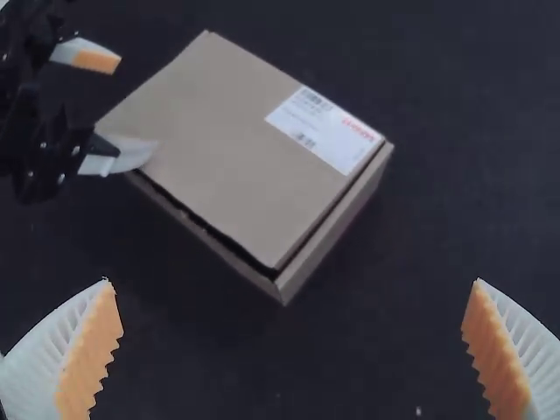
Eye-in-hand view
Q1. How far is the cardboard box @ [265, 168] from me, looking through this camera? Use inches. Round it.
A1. The camera is separated from the cardboard box @ [265, 168] by 12 in.

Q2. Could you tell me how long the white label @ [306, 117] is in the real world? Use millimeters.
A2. Based on the photo, the length of the white label @ [306, 117] is estimated at 67 mm.

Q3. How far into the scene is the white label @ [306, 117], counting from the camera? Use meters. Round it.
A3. The white label @ [306, 117] is at a depth of 0.32 m.

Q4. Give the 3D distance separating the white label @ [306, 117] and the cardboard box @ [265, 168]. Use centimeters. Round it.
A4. In the real scene, the white label @ [306, 117] and the cardboard box @ [265, 168] are separated by 5 cm, point to point.

